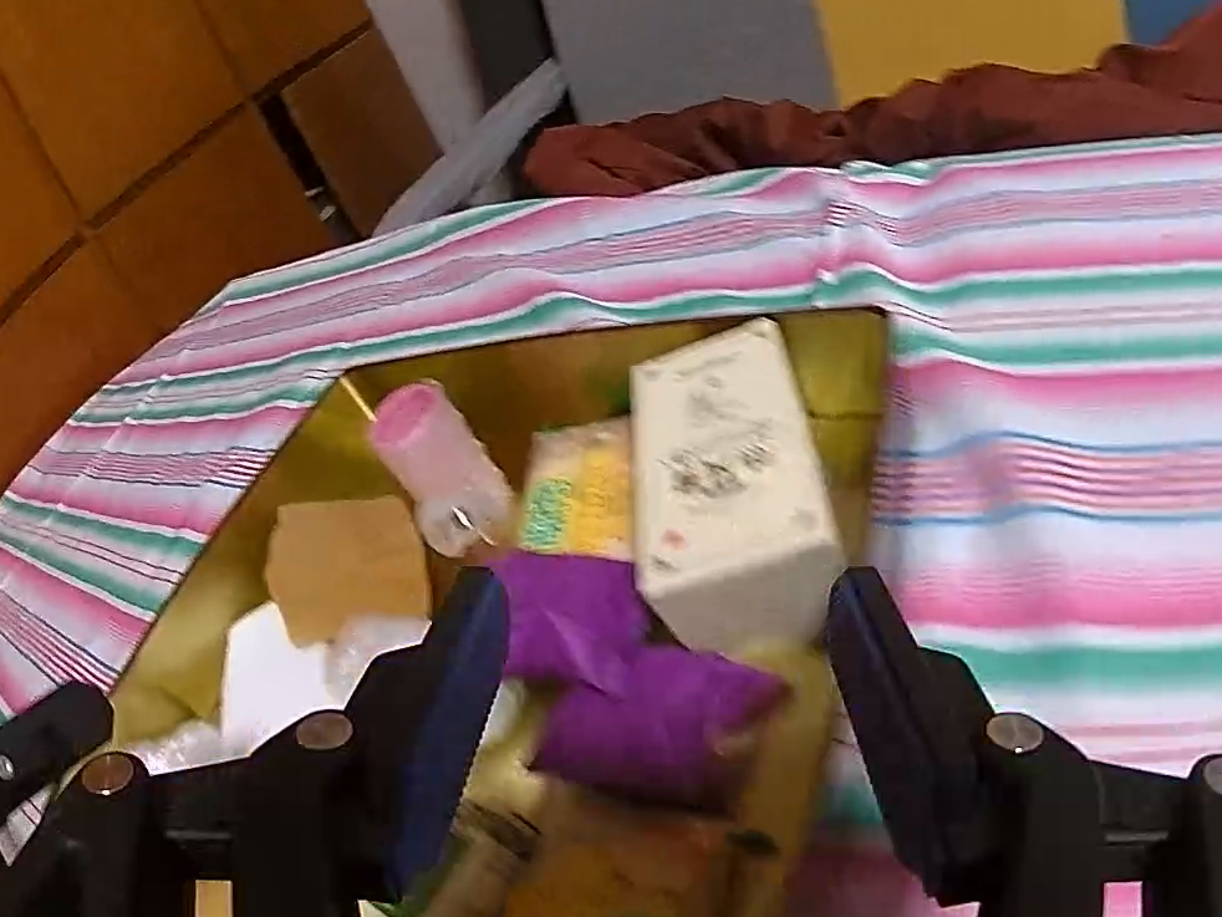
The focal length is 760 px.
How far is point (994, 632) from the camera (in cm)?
19.6
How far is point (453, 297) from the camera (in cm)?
50.0
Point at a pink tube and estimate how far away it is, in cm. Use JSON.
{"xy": [441, 462], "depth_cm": 27.8}
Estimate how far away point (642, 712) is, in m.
0.184
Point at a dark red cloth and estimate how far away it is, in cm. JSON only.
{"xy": [1057, 93], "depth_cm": 39.7}
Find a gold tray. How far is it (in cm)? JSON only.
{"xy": [234, 549], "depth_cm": 29.9}
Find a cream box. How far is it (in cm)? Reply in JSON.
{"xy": [727, 474], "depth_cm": 21.2}
